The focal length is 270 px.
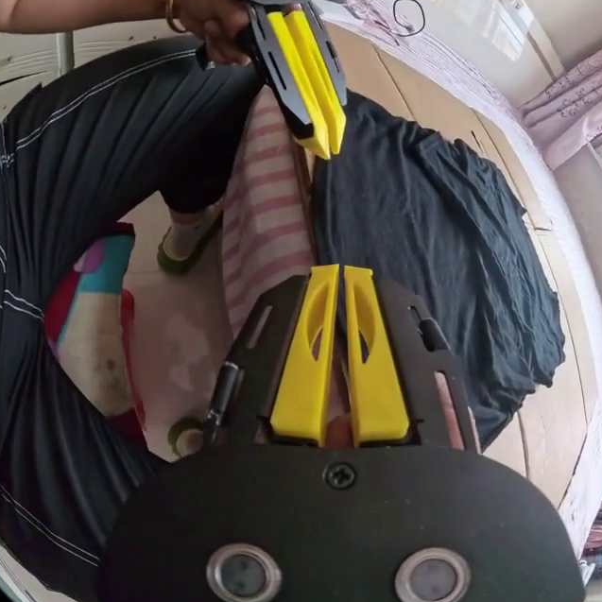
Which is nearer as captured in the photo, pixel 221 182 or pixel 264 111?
pixel 264 111

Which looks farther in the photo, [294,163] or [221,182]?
[221,182]

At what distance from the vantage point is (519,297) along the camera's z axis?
46.1cm

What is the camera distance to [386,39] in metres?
0.667

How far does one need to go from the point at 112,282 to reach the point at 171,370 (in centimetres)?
53.5

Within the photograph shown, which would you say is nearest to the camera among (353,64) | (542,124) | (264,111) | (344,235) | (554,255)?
(344,235)

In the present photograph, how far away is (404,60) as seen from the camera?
66.4cm

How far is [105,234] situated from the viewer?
1.410 ft

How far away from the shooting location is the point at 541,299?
21.52 inches

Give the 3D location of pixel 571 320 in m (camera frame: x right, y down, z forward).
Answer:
(1.019, 0.109, 0.683)

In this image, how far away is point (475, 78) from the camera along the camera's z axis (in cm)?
114.4

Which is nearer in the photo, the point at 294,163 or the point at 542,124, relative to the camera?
the point at 294,163

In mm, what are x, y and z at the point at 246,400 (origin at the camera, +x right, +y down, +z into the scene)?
(-15, 27, 70)

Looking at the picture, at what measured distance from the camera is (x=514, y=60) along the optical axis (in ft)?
3.474

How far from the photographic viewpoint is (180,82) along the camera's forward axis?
29.4 cm

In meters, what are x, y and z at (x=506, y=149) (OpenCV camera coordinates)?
(0.944, -0.693, 0.871)

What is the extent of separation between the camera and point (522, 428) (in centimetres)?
37.2

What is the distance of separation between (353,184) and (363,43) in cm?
62.3

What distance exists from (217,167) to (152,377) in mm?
729

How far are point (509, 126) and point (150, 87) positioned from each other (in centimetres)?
202.7

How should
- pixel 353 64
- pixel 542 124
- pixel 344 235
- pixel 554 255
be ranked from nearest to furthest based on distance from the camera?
pixel 344 235
pixel 353 64
pixel 554 255
pixel 542 124

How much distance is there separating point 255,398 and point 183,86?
44.7cm

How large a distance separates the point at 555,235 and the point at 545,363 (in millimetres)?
885
